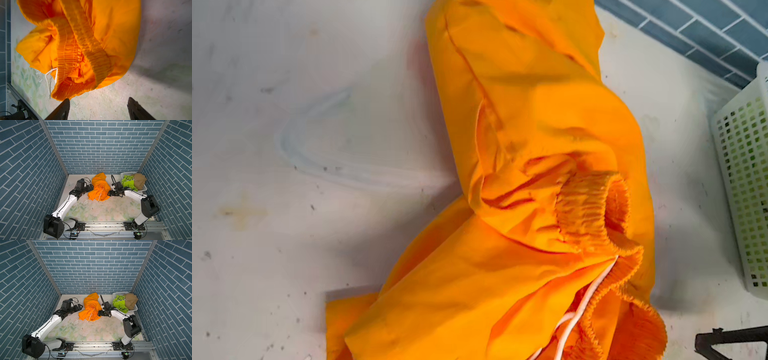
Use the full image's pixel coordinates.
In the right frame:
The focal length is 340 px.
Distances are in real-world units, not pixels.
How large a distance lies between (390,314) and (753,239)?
1.631 ft

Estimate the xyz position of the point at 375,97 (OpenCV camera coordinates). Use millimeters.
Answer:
(-88, -66, 316)

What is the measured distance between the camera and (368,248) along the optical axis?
0.924 feet

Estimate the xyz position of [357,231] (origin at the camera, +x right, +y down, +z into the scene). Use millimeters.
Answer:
(-91, 38, 282)

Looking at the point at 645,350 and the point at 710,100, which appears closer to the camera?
the point at 645,350

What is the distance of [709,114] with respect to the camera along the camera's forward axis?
0.546m

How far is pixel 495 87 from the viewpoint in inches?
11.10

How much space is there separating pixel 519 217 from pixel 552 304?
68 millimetres

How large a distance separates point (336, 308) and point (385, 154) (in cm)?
11.7

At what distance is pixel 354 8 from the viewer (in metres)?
0.331

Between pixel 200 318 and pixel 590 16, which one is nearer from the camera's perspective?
pixel 200 318

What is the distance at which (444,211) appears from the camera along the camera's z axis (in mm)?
294

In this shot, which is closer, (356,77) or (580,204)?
(580,204)

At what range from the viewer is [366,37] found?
328 mm

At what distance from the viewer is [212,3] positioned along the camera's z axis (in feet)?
0.939

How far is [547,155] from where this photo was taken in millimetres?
276

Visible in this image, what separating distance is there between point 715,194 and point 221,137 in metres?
0.608
